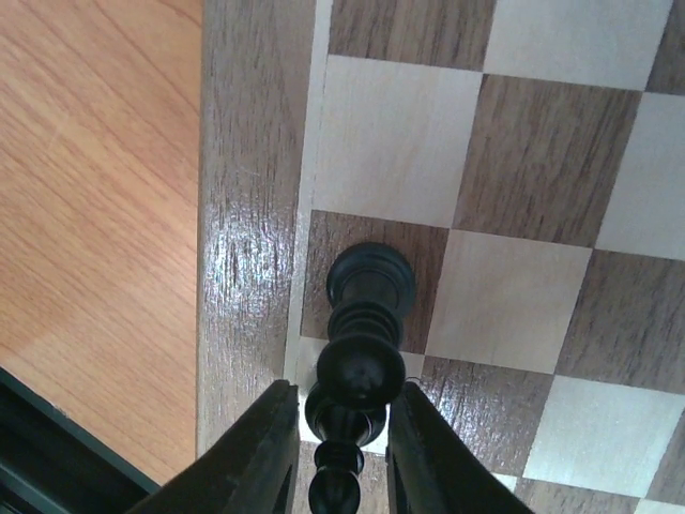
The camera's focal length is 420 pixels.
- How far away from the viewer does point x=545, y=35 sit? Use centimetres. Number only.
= 7.6
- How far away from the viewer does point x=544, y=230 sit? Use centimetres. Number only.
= 8.6
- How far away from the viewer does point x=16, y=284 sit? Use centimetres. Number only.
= 13.1
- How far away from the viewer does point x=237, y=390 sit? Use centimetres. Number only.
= 10.7
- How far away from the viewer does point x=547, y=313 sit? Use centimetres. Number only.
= 9.2
